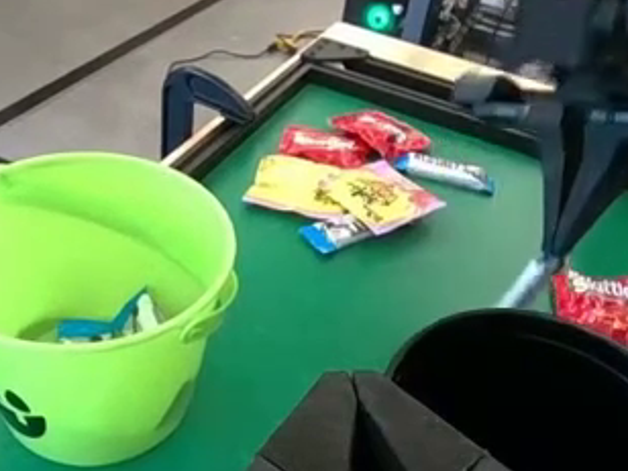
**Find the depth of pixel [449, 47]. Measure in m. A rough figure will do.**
approx. 2.45 m

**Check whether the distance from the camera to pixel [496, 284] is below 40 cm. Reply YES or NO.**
NO

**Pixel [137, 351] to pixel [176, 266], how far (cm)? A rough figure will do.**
approx. 12 cm

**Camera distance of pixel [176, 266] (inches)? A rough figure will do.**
approx. 15 in

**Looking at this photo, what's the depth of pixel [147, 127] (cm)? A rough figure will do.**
approx. 226 cm

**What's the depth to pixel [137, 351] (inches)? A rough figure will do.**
approx. 11 in

